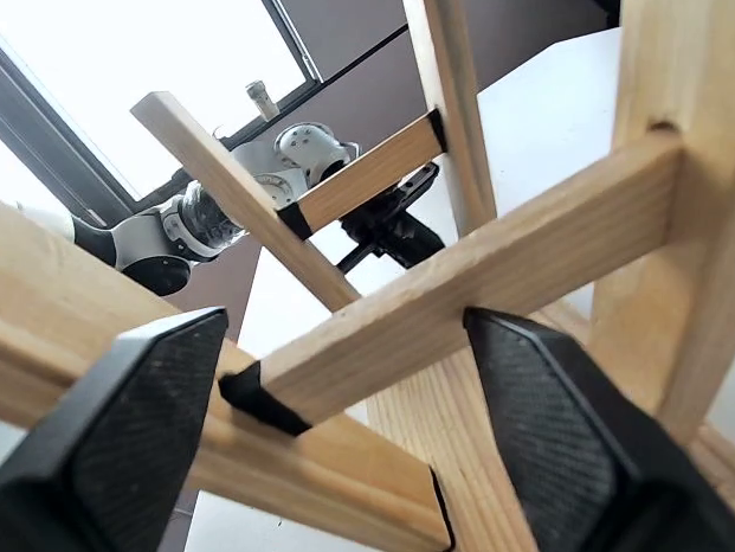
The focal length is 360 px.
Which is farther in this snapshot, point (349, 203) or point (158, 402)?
point (349, 203)

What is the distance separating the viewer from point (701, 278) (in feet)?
0.32

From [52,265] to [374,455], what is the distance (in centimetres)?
13.5

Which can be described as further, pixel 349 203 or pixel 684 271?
pixel 349 203

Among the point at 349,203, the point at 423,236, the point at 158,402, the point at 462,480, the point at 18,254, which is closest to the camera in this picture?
the point at 158,402

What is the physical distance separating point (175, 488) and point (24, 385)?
4.0 centimetres

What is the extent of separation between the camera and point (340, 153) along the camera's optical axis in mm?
316

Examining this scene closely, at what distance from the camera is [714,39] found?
7.7 centimetres

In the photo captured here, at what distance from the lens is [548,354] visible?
66 mm

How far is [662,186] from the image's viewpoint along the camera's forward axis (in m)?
0.10

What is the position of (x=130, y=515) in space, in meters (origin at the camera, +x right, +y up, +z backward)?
(-0.042, -0.043, -0.060)

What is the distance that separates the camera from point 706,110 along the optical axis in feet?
0.27

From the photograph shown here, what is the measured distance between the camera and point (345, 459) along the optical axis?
0.13 m

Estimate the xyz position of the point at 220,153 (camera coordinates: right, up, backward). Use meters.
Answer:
(-0.082, 0.068, -0.204)

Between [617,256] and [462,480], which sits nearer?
[617,256]

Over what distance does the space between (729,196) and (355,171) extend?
172 mm

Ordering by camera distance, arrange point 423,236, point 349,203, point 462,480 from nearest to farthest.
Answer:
point 462,480
point 349,203
point 423,236

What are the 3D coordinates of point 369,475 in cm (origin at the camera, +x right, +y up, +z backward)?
(0.1, -8.0, -14.0)

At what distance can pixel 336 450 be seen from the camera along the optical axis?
134mm

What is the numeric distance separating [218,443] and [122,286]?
0.06m

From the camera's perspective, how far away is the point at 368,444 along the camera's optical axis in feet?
0.52

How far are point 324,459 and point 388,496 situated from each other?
3.7 cm
